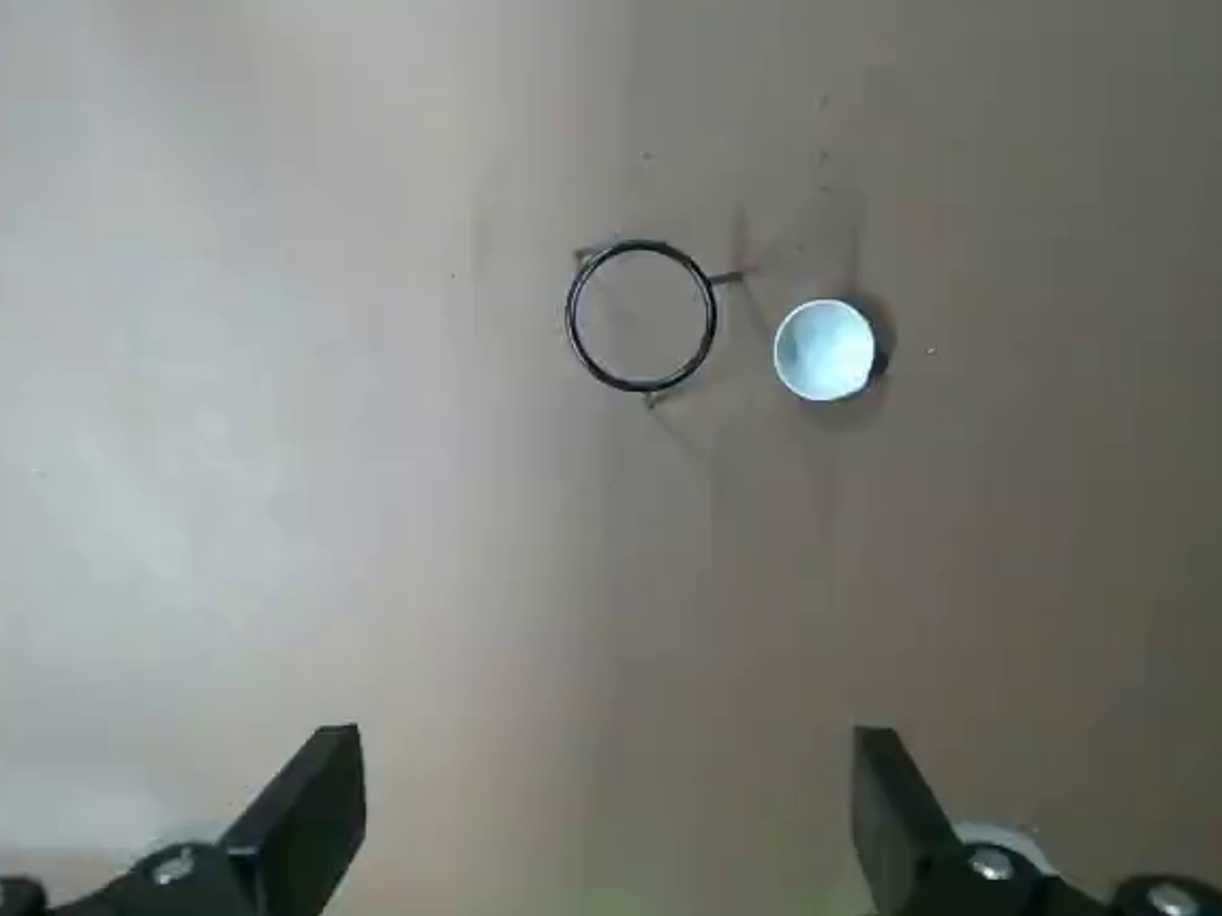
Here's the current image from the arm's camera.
How much distance separates the camera from the white crucible (cm)?
56.3 centimeters
How wide does the hand have to open to take the white crucible (cm)?
6.8 centimeters
